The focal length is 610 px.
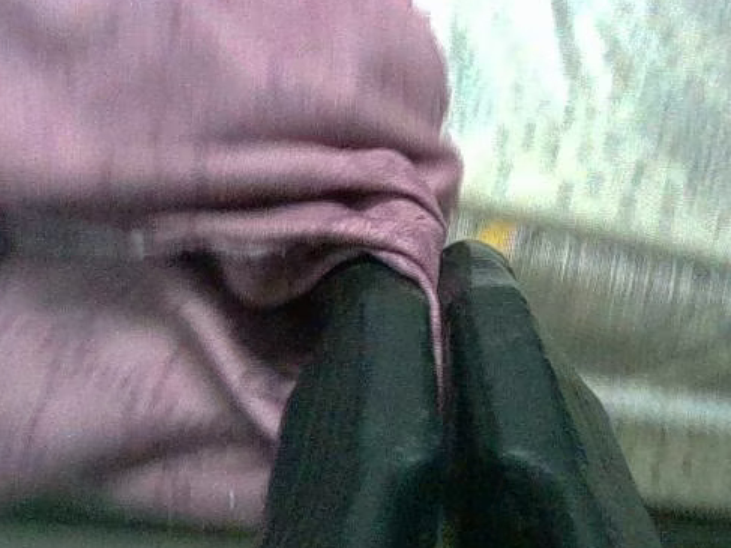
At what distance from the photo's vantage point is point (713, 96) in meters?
0.312

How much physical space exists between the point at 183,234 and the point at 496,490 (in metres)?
0.053

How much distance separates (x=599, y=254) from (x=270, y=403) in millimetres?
183

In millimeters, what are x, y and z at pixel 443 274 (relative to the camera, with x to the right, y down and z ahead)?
(10, 0, 80)

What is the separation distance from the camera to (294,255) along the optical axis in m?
0.080

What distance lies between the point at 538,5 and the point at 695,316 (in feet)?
0.586

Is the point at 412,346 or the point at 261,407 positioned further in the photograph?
the point at 261,407

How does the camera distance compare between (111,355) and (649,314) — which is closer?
(111,355)

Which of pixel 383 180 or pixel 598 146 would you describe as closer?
pixel 383 180

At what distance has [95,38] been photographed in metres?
0.086

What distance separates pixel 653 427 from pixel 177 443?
0.874 ft

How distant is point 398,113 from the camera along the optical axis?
0.098 m

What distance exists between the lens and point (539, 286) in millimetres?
237

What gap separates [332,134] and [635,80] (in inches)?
10.50

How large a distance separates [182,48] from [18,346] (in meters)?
0.052

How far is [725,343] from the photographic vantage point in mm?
263

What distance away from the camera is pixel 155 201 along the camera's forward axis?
0.085 m

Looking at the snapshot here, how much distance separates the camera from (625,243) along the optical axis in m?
0.237

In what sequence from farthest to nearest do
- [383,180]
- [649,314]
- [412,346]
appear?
[649,314], [383,180], [412,346]

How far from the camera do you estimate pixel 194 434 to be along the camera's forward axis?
0.296ft

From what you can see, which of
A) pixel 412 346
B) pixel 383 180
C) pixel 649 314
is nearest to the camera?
pixel 412 346

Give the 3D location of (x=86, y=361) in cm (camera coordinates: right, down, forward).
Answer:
(-4.2, 1.3, 9.3)

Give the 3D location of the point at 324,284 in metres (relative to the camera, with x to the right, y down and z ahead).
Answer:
(-0.005, 0.001, 0.078)
